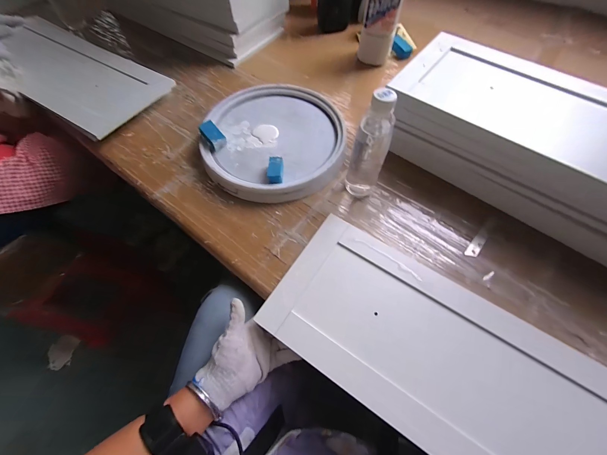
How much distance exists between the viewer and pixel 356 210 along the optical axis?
0.477 meters

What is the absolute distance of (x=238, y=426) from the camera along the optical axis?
1.204 feet

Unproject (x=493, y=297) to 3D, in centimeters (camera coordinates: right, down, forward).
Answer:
(29.7, 11.0, 39.8)

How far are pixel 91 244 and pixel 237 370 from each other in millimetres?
904

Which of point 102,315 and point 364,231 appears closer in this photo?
point 364,231

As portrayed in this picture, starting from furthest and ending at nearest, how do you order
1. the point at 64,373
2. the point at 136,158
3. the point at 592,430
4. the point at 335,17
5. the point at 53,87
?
the point at 64,373 → the point at 335,17 → the point at 53,87 → the point at 136,158 → the point at 592,430

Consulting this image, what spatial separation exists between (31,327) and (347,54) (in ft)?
4.634

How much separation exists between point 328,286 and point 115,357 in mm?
1281

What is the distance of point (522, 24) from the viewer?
777 mm

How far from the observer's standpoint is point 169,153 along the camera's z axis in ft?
1.784

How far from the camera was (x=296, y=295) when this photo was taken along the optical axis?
394 millimetres

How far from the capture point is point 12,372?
1.019 m

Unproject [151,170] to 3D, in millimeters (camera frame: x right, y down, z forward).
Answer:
(-310, -116, 519)

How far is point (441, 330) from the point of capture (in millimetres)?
376

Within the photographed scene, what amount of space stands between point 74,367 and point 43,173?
3.045ft

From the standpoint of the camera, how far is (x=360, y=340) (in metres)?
0.382

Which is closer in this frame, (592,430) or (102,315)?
(592,430)

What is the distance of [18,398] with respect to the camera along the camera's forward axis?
1.039m

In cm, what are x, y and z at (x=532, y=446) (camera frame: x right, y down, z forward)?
(28.7, 27.5, 32.0)

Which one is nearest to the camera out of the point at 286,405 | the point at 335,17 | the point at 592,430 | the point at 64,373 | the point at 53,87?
the point at 592,430

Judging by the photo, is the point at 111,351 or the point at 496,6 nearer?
the point at 496,6

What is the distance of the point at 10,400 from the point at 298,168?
1.532 m

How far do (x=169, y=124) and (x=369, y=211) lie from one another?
19.45 inches
